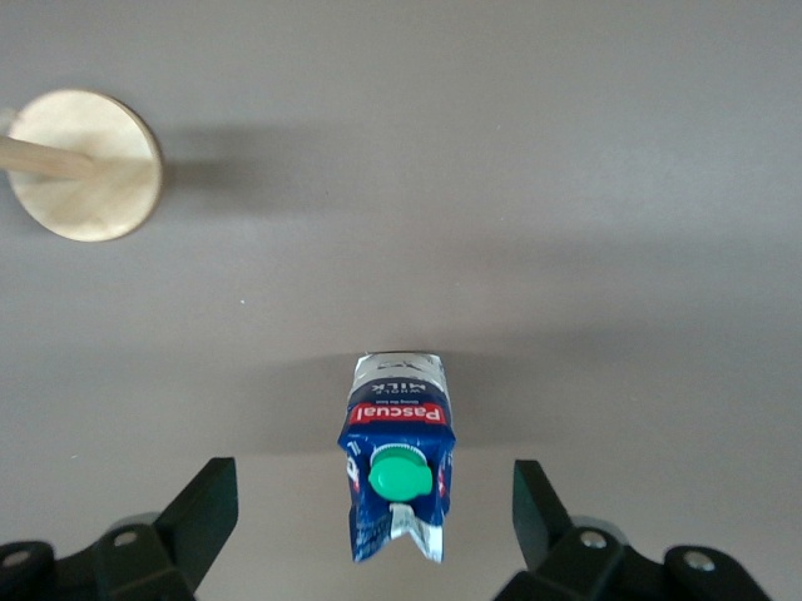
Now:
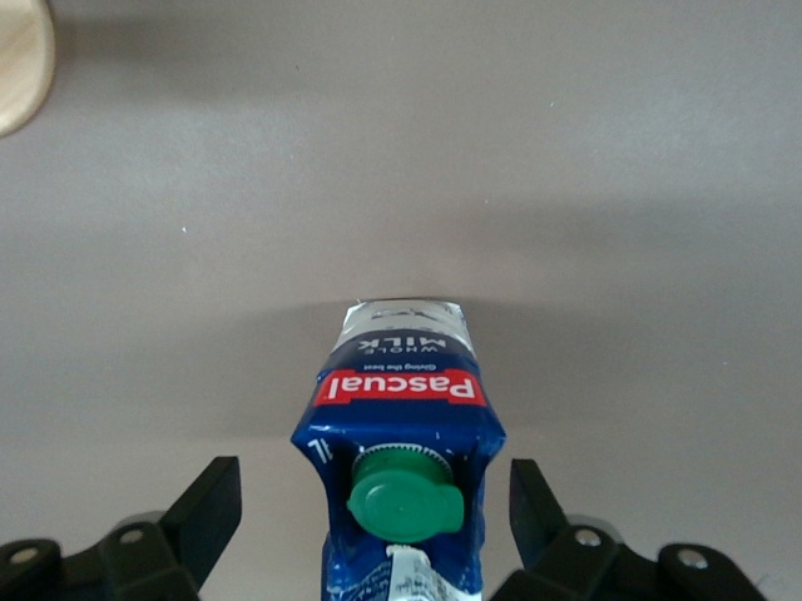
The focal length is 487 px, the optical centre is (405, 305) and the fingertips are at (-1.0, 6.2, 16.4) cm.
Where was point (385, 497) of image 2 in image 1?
[389, 474]
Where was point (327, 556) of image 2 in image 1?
[355, 511]
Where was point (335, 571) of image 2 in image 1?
[361, 515]
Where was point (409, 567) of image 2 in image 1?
[402, 515]
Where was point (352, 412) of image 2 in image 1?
[370, 427]
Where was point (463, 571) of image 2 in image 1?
[431, 515]
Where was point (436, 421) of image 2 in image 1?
[418, 432]
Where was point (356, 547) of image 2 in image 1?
[372, 504]
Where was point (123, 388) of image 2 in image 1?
[190, 416]
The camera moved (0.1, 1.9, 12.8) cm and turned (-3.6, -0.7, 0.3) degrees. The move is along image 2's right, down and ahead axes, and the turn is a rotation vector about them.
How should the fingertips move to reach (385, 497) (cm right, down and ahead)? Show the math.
Same point in image 1: (389, 474)
Lens distortion: small
With the camera's turn undone = (389, 474) rotated by (3.6, 0.7, -0.3) degrees = (396, 440)
Disparity in y = 440 - 497 = -57 px
Pixels from centre = 440 - 305 = 135 px
Depth = (focal length × move down - pixels from centre × move ahead) / disparity = (487 × 1.9 - 135 × 12.8) / (-57) = (925.3 - 1728) / (-57) = -802.7 / (-57) = 14.1 cm
Right of the camera = (x - centre x) × depth / focal length = (385 - 405) × 14.1 / 487 = -0.6 cm
Down from the camera = (y - centre y) × depth / focal length = (497 - 305) × 14.1 / 487 = 5.6 cm
From the fingertips = (right, down, depth) - fingertips = (-0.6, 5.6, 14.1) - (-1.0, 6.2, 16.4) = (0.4, -0.6, -2.3) cm
Between the fingers? yes
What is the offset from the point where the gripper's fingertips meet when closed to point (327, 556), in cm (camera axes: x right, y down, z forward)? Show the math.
Same point in image 1: (355, 511)
Lens distortion: small
With the camera's turn undone = (355, 511) rotated by (3.6, 0.7, -0.3) degrees = (363, 476)
Disparity in y = 476 - 556 = -80 px
Pixels from centre = 476 - 305 = 171 px
Depth = (focal length × move down - pixels from centre × move ahead) / disparity = (487 × 1.9 - 171 × 12.8) / (-80) = (925.3 - 2188.8) / (-80) = -1263.5 / (-80) = 15.8 cm
Right of the camera = (x - centre x) × depth / focal length = (327 - 405) × 15.8 / 487 = -2.5 cm
Down from the camera = (y - centre y) × depth / focal length = (556 - 305) × 15.8 / 487 = 8.1 cm
From the fingertips = (right, down, depth) - fingertips = (-2.5, 8.1, 15.8) - (-1.0, 6.2, 16.4) = (-1.5, 1.9, -0.6) cm
Between the fingers? no
